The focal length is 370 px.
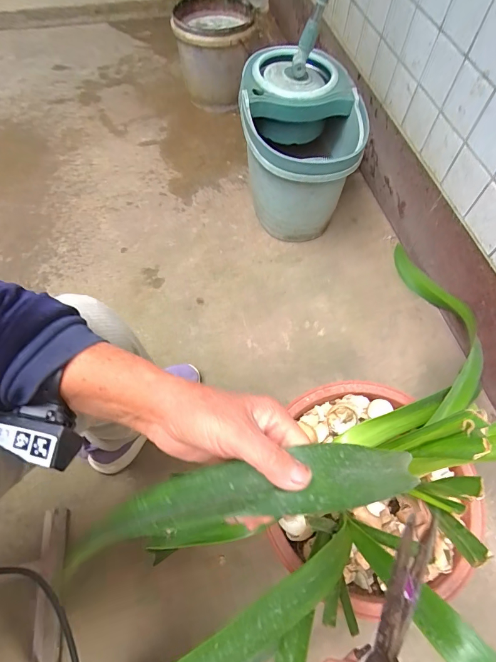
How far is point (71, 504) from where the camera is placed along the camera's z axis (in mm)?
675

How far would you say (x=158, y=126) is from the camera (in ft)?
4.05

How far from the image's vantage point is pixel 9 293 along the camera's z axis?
286mm

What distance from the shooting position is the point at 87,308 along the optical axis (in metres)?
0.37

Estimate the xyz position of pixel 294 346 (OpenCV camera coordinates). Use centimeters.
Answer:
(10.8, 3.5, 85.9)

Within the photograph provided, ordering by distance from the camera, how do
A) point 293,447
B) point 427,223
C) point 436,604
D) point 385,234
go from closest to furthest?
point 293,447 < point 436,604 < point 427,223 < point 385,234

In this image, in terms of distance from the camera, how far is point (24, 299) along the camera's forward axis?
0.933 feet

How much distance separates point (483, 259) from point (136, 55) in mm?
1492

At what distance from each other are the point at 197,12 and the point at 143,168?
0.61 m

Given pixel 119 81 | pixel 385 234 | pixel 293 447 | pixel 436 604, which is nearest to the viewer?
pixel 293 447

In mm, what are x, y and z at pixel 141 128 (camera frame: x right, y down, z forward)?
(-357, -679, 1248)

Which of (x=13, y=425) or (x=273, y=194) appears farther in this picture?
(x=273, y=194)

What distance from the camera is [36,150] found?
1104 millimetres

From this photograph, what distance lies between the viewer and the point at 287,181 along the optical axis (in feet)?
2.76

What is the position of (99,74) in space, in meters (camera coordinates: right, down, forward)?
(-0.536, -0.926, 1.343)

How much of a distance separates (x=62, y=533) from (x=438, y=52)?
1.20 metres

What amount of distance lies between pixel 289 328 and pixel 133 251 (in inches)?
17.95

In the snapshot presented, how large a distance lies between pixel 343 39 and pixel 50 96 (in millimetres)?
1000

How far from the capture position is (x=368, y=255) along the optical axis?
993 millimetres

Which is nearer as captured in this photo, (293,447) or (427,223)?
(293,447)

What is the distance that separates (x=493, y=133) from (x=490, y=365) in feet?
1.47

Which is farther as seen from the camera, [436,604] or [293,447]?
[436,604]

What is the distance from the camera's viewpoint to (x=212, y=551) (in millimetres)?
653
